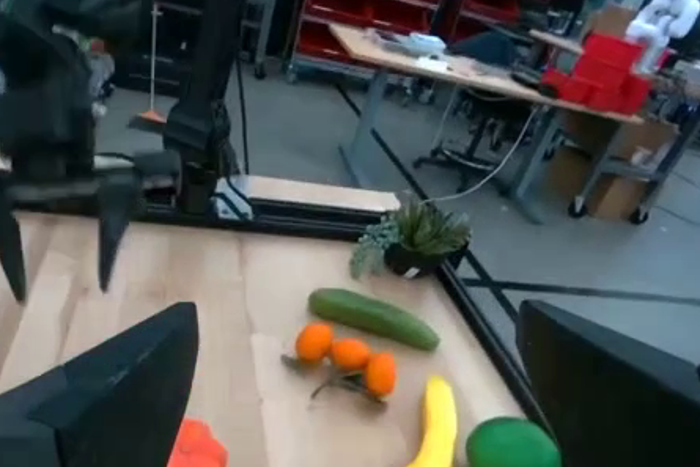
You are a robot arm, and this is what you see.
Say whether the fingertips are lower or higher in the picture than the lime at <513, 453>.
higher
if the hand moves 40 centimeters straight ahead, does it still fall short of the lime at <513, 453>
no
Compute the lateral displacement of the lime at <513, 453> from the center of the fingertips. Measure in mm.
170 millimeters to the right
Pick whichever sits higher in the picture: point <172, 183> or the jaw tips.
point <172, 183>
